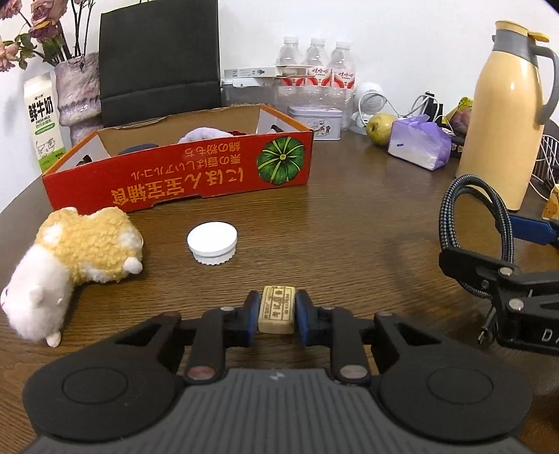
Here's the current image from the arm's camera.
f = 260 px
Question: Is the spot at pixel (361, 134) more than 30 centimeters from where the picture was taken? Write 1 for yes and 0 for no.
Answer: 1

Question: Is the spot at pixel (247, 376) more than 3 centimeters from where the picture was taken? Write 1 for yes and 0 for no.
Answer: 1

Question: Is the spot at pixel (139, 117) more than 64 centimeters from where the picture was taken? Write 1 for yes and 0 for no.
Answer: 0

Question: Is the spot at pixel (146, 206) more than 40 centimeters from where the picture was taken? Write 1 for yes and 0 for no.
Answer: 0

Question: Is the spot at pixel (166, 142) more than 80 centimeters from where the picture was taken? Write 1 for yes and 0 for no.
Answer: 0

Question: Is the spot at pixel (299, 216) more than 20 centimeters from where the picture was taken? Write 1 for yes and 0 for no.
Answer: 1

